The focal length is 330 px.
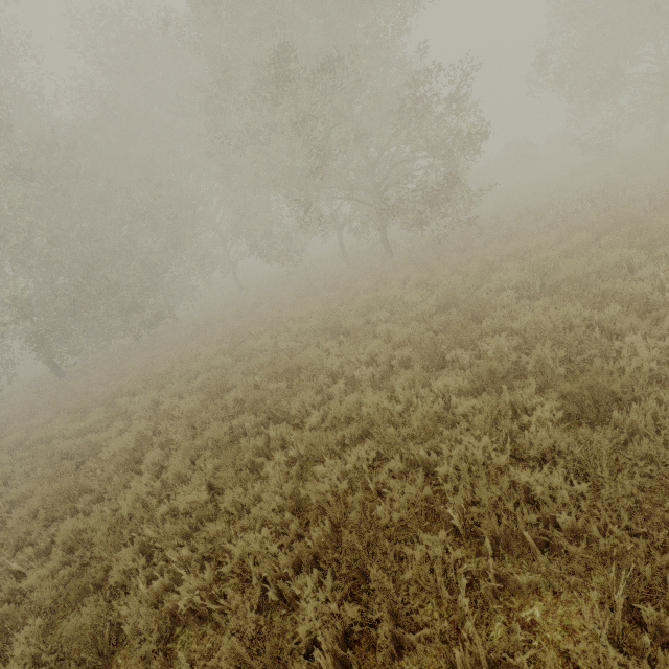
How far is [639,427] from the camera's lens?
308 cm

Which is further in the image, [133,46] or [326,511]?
[133,46]

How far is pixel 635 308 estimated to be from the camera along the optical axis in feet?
16.9

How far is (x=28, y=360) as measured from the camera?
32656mm

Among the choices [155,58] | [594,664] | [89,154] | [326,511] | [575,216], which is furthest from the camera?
[155,58]

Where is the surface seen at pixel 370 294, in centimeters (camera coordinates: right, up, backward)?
(118, 131, -1092)

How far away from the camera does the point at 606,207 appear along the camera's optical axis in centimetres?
1031

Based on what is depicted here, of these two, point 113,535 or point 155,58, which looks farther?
point 155,58

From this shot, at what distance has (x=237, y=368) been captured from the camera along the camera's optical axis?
9586 millimetres

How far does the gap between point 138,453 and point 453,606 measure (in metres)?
6.52

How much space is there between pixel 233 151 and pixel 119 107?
7.48 meters

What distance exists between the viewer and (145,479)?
5223mm

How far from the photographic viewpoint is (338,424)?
5.36 m

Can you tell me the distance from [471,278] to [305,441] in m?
6.76

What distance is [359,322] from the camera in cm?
870

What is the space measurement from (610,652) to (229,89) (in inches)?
672

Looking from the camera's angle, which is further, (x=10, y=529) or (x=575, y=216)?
(x=575, y=216)

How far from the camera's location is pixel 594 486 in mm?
3246

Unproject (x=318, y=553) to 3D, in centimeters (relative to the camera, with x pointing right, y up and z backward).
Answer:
(-17, -224, -342)

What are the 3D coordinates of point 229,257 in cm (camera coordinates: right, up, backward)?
(-846, 619, -2694)

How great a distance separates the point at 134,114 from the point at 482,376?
2449 centimetres

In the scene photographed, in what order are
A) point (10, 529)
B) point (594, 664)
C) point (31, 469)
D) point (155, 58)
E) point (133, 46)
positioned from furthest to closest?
point (133, 46), point (155, 58), point (31, 469), point (10, 529), point (594, 664)

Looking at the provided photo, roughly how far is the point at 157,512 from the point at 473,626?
4.47 metres
